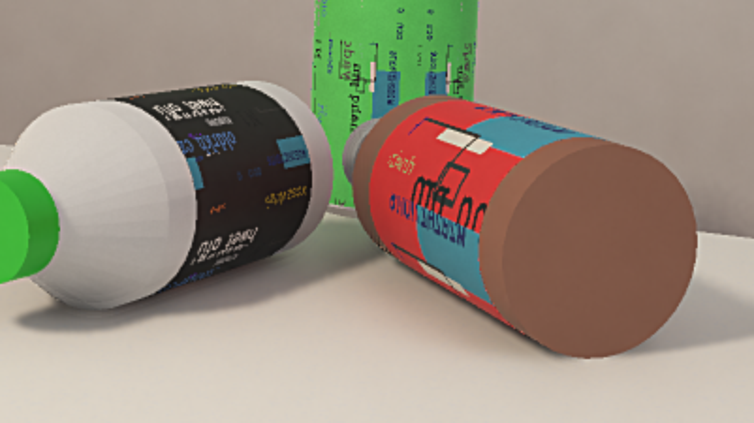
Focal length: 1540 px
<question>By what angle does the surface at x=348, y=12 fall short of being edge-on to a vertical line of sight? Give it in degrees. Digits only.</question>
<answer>0</answer>
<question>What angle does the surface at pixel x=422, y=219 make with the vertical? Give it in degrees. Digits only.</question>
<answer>2</answer>
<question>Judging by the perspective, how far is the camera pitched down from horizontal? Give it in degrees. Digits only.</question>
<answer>10</answer>
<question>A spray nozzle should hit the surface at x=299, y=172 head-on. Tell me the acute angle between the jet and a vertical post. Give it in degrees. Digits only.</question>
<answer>81</answer>
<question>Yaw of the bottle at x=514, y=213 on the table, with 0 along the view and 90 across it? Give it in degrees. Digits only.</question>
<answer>21</answer>
